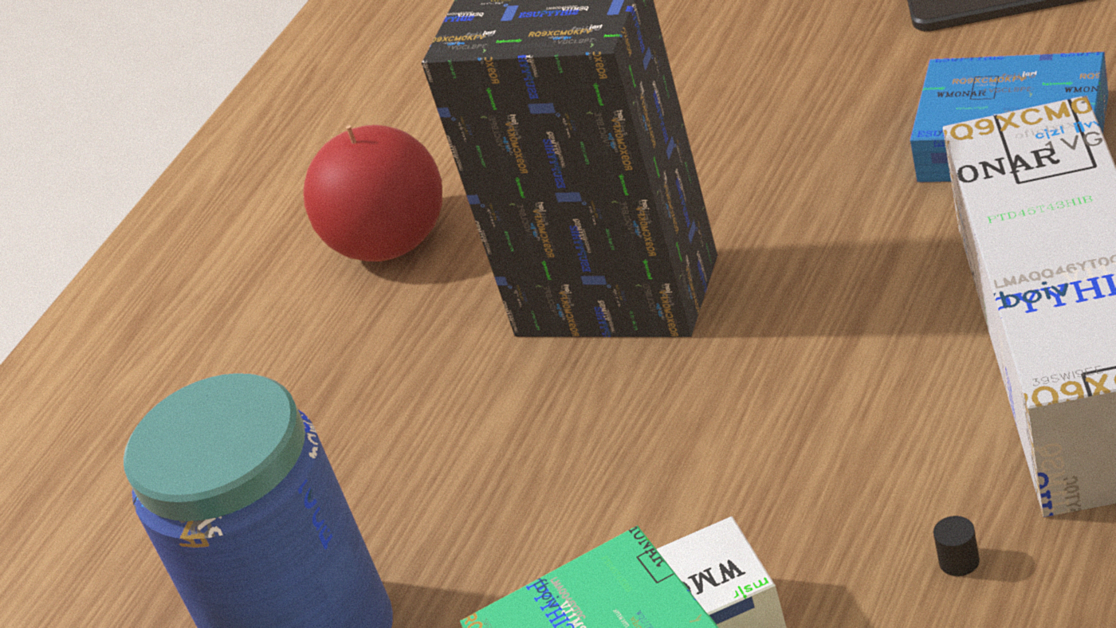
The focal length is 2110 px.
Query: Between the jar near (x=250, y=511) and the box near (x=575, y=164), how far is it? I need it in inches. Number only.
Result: 9.5
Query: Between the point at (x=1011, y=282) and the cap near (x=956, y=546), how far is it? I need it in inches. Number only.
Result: 4.8
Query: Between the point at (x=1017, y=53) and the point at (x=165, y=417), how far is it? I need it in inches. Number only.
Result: 20.8
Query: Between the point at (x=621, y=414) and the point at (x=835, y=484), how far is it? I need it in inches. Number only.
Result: 4.7
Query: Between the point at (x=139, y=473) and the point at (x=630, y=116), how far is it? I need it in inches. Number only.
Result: 10.7
